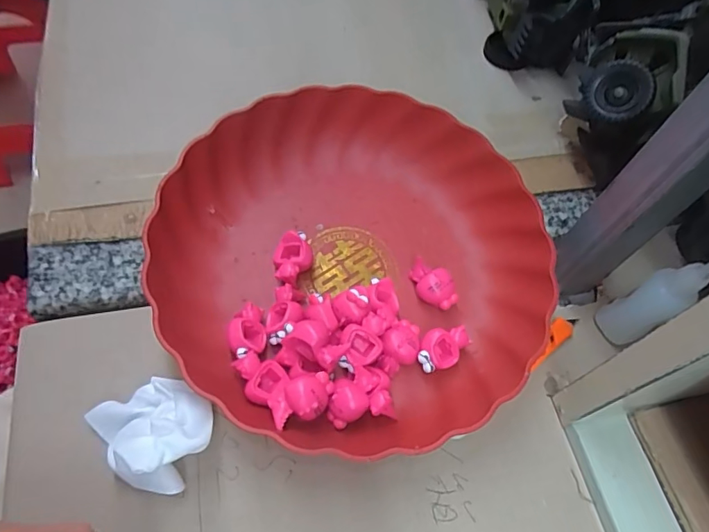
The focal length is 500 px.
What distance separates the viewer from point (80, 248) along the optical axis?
1.106 feet

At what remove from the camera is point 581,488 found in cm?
30.3

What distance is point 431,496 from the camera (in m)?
0.29

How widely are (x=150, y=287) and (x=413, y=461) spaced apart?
184 millimetres

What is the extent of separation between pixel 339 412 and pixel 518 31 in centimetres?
35.1

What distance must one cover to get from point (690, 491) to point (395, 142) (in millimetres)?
294

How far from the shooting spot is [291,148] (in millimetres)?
377

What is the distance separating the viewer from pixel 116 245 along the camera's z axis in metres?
0.34

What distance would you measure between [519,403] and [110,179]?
320mm

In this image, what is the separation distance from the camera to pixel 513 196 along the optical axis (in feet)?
1.16

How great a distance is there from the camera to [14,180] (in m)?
1.17

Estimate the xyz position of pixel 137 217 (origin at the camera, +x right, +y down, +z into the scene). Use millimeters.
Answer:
(-151, -33, 349)

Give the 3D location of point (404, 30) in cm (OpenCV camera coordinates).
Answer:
(7.2, -33.9, 72.3)

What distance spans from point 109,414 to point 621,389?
0.28 m

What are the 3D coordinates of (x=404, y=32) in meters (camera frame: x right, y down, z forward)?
(0.073, -0.337, 0.729)

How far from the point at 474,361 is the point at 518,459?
0.06 meters

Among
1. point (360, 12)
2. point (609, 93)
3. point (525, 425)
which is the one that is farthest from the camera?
point (360, 12)

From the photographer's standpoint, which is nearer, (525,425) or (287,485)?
(287,485)

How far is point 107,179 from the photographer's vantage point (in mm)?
358

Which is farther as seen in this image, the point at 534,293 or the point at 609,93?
the point at 609,93

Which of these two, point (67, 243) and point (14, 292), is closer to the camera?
point (67, 243)

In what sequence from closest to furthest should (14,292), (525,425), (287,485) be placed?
(287,485) < (525,425) < (14,292)

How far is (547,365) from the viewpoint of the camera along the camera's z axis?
1.116 ft
